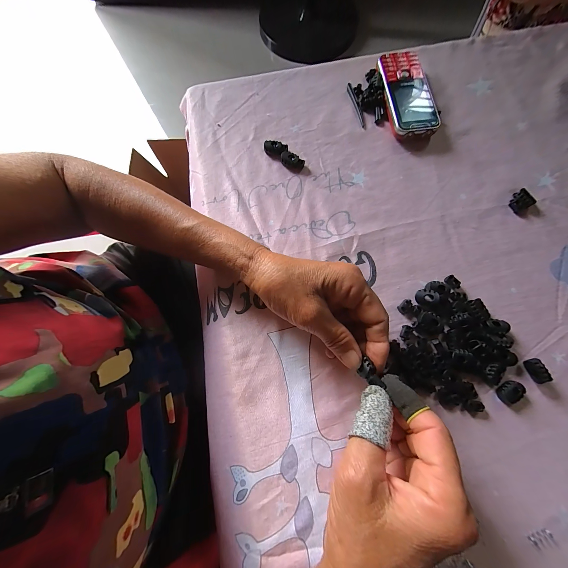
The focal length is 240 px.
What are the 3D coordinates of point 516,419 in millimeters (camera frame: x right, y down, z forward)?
(220, 128, 228)

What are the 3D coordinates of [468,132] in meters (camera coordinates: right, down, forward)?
(0.232, -0.191, 0.304)

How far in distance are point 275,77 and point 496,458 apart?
49.0 cm

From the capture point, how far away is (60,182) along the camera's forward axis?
215 millimetres

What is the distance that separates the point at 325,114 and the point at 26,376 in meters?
0.380

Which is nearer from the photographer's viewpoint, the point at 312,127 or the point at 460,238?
the point at 460,238

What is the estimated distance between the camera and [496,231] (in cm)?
27.2

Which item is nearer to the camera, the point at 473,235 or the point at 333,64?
the point at 473,235

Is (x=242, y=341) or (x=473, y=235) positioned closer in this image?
(x=242, y=341)

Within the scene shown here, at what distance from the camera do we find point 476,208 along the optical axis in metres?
0.278

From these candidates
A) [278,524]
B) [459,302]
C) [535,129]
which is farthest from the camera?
[535,129]

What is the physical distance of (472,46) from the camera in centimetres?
33.4

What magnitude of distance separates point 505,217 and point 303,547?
0.389 meters

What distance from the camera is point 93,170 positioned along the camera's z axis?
8.80 inches

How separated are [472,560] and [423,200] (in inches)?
13.33

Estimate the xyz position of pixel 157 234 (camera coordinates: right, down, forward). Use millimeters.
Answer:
(-118, -46, 226)

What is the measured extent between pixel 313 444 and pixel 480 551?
0.516 feet

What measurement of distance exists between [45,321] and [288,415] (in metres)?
0.207

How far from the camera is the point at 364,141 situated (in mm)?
302

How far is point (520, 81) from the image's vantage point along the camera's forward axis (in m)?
0.318

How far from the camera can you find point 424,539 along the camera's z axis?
0.425ft

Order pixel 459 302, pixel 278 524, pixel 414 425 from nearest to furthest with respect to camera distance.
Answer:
pixel 414 425
pixel 278 524
pixel 459 302

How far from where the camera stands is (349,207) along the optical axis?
0.918ft
